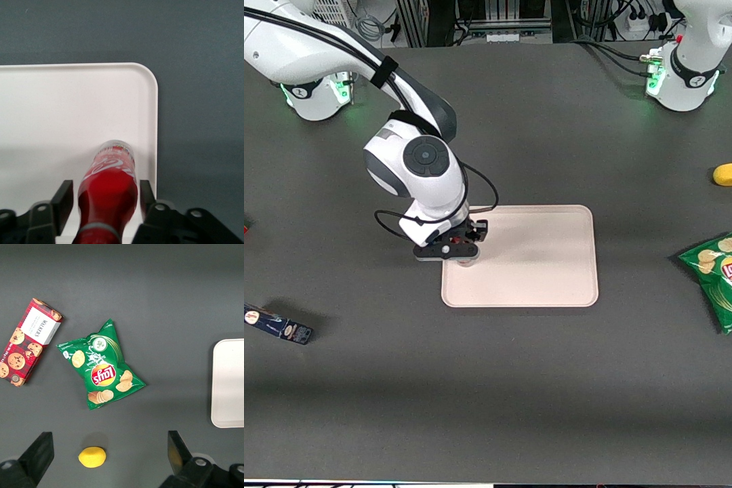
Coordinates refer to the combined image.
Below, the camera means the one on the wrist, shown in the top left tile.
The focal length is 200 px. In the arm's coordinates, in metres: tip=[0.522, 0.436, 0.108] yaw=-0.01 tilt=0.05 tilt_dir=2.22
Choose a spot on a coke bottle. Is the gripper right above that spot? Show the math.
Coke bottle: at (106, 190)
Where the gripper would land: (104, 189)
Offset right in the image ≈ 0.002 m
Offset up in the image ≈ 0.002 m
Image right, in the arm's axes = (cos(yaw), sin(yaw)) = (cos(-0.01), sin(-0.01)) = (1.000, -0.010)
Image up, in the arm's axes = (-sin(yaw), cos(yaw)) = (0.010, 1.000)
Move = offset right × image right + offset up × image up = 0.002 × (1.000, -0.010) + 0.002 × (0.010, 1.000) = (0.002, 0.002) m
Goal = tip + move = (0.522, 0.436) + (0.002, 0.002) = (0.524, 0.438) m
Distance to move = √(0.002² + 0.002²) = 0.003 m
Lined up (within 0.02 m)? 0.003 < 0.02, so yes
